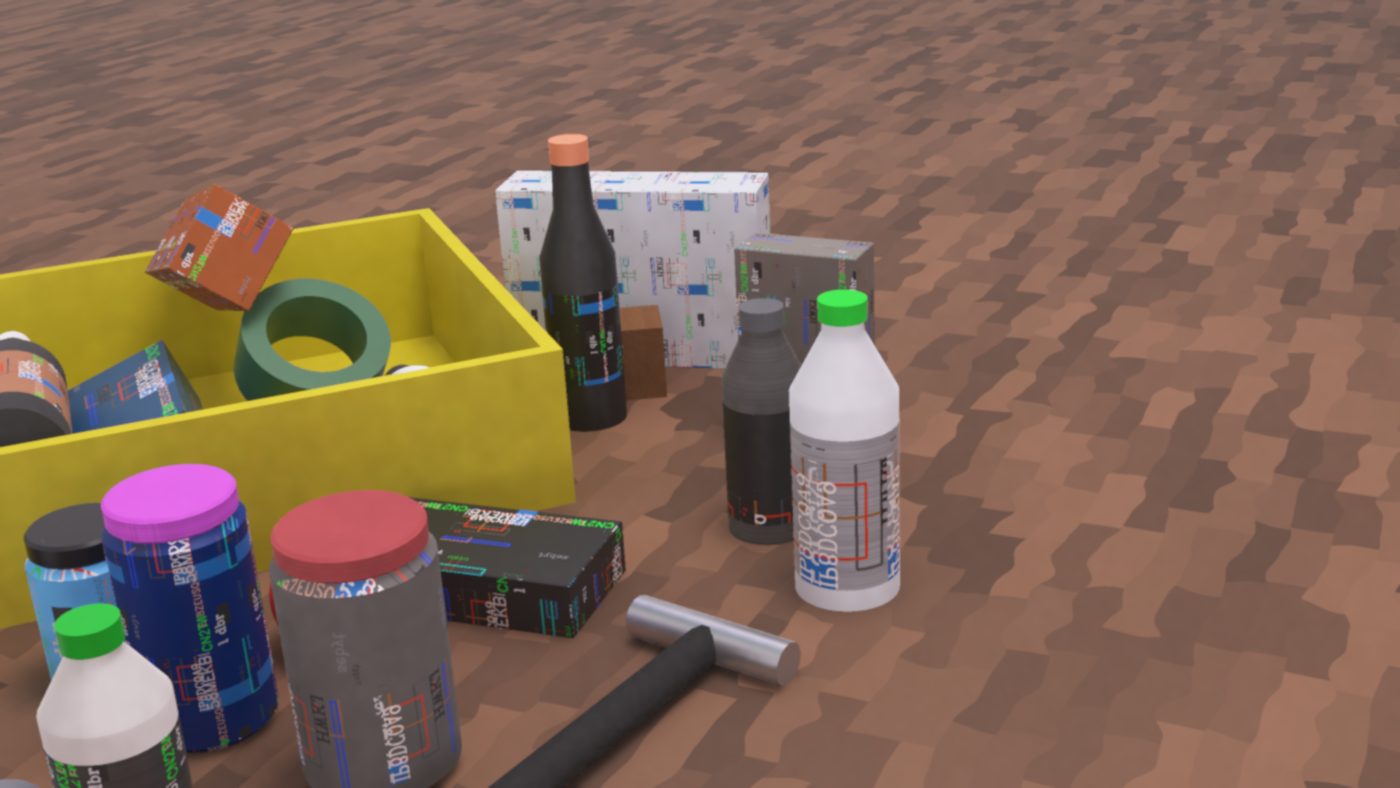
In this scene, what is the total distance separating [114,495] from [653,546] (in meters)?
0.38

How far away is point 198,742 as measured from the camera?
94.3 centimetres

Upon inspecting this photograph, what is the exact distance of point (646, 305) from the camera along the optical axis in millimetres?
1440

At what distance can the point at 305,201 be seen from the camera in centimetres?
200.8

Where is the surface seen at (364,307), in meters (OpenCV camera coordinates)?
(-0.261, -0.067, 1.306)

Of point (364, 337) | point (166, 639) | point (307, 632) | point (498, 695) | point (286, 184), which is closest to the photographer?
point (307, 632)

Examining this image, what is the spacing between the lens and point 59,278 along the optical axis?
4.627 feet

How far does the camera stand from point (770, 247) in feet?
4.06

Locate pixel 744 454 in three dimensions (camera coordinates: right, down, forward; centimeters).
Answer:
(3.0, 4.1, 112.6)

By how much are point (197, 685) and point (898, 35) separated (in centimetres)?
206.7

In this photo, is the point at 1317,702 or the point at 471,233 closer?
the point at 1317,702

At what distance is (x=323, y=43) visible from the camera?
2949 millimetres

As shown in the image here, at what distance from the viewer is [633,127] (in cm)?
226.7

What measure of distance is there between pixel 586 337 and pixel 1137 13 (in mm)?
1831

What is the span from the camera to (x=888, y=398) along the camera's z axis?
40.09 inches

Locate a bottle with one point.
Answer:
(109, 710)

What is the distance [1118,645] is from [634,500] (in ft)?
1.23

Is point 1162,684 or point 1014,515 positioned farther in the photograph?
point 1014,515
